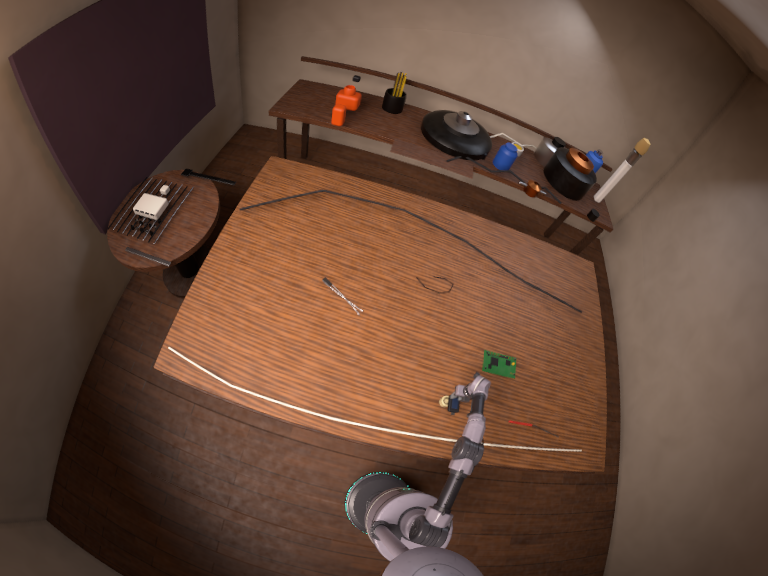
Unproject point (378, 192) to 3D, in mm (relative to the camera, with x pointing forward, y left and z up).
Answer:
(2218, 38, 659)

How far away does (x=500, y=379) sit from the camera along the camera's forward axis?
1.736 metres

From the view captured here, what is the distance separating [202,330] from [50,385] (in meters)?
1.503

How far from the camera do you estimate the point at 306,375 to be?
154.9cm

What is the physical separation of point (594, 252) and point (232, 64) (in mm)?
4716

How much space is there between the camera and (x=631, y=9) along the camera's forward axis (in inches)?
56.81

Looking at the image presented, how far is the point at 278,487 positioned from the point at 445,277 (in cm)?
176.8

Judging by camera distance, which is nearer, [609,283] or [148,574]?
[148,574]

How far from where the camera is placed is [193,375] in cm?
141.6

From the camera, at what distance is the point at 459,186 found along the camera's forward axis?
3558 mm

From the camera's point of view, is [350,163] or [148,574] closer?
[148,574]

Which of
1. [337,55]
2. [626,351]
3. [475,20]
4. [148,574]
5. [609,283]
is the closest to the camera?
[148,574]

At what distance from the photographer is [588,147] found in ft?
9.024

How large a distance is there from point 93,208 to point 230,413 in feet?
5.502

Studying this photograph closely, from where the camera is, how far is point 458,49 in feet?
7.606

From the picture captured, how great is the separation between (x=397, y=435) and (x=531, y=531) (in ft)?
5.620

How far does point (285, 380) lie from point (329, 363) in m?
0.236

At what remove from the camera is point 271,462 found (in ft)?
6.321

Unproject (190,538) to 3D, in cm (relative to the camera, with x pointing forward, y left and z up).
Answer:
(151.4, 131.3, -170.0)

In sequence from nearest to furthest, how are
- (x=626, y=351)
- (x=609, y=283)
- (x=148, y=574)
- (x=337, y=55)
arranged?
(x=148, y=574)
(x=337, y=55)
(x=626, y=351)
(x=609, y=283)

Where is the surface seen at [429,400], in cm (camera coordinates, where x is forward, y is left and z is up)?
(160.8, -23.2, -57.3)

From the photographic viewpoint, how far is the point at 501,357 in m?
1.792
